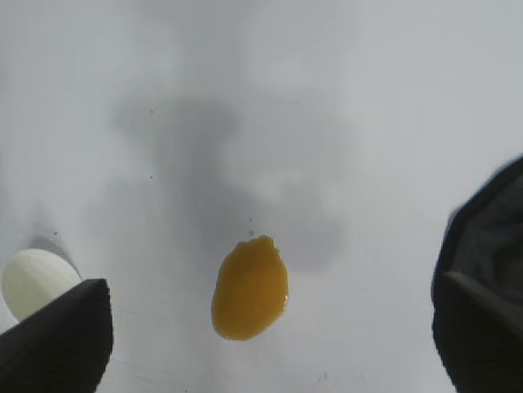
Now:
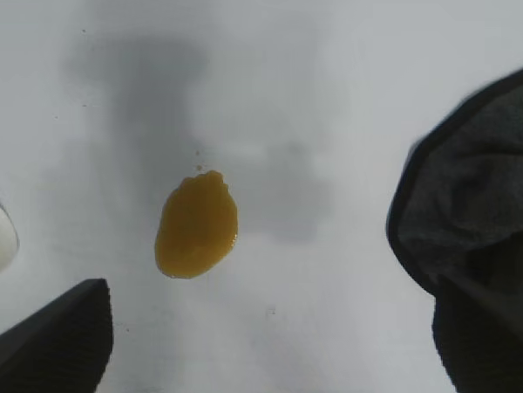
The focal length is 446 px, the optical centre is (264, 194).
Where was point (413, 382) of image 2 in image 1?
out of view
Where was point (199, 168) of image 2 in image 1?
[251, 233]
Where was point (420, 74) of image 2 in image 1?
[454, 149]
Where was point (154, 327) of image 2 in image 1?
[209, 387]
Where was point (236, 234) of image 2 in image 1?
[287, 296]
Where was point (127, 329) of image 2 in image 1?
[184, 388]
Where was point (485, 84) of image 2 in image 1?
[517, 157]
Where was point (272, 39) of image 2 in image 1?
[317, 120]
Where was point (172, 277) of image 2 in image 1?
[226, 338]
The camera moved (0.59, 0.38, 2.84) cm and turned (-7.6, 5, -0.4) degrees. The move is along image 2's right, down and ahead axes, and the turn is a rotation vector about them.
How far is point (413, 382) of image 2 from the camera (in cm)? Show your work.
In image 1: out of view, so can't triangulate
Depth by eye ~ 26.5 cm
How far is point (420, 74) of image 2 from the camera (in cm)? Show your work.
In image 1: (454, 149)
Lens distortion: small
With the camera's turn undone = (454, 149) rotated by (7.6, -5, 0.4) degrees = (414, 92)
Disparity in y = 92 - 74 = 18 px
Pixels from centre = 92 - 194 = -102 px
Depth = (focal length * move down - pixels from centre * move ahead) / disparity = (446 * 0.38 - (-102) * 2.84) / 18 = (169.48 - (-289.68)) / 18 = 459.16 / 18 = 25.5 cm
